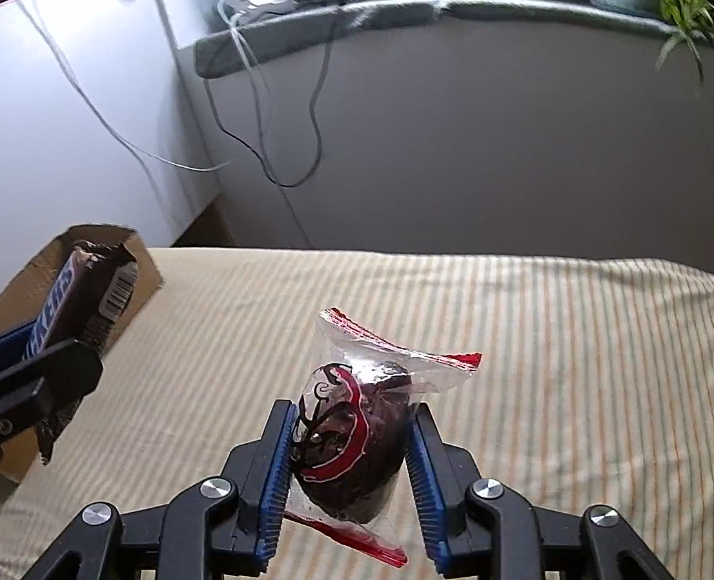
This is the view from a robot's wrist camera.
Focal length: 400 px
camera to the bar seen at column 85, row 298 distance pls
Answer:
10.4 centimeters
For this photo, is the spot at pixel column 330, row 162 or the spot at pixel column 642, row 348 closer to the camera?
Answer:
the spot at pixel column 642, row 348
How far back is the spot at pixel column 219, row 0 relative to the spot at pixel column 335, row 401, as seen by the camera?
Answer:
53.4 centimeters
am i right that the spot at pixel column 634, row 265 is further from camera than the spot at pixel column 172, row 311
Answer:
no
Work out how far the spot at pixel column 667, row 333 is from the camera's viewpoint.
Answer:
22.6 centimeters
